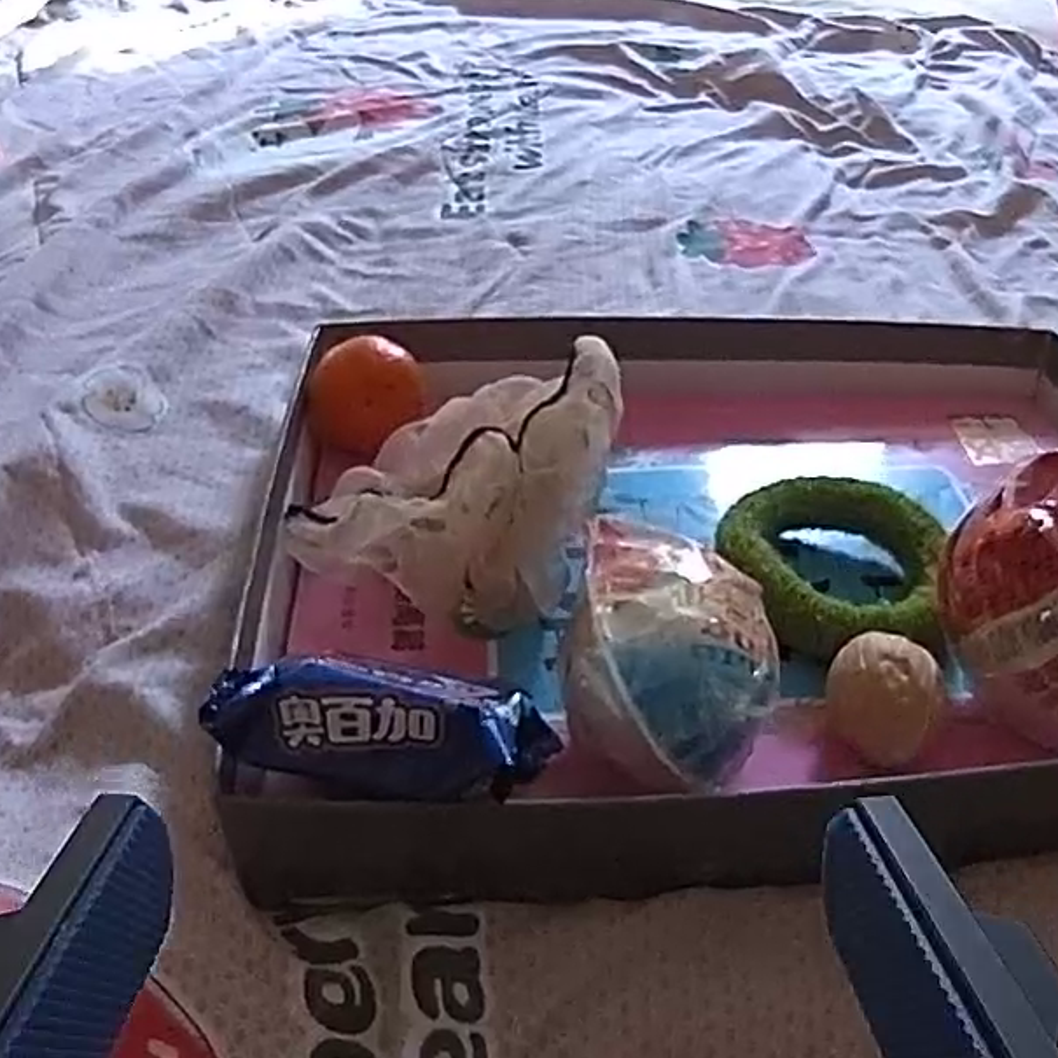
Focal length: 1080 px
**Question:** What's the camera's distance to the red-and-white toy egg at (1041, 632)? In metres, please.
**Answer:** Approx. 0.246 m.

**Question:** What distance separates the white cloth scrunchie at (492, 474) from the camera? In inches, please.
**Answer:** Approx. 11.2 in.

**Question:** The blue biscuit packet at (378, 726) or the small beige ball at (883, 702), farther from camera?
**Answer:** The small beige ball.

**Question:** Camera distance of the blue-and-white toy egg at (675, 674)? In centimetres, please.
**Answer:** Approx. 23.1 cm.

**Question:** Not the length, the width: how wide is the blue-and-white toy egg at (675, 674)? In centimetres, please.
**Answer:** Approx. 4.9 cm.

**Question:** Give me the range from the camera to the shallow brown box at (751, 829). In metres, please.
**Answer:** Approx. 0.227 m.

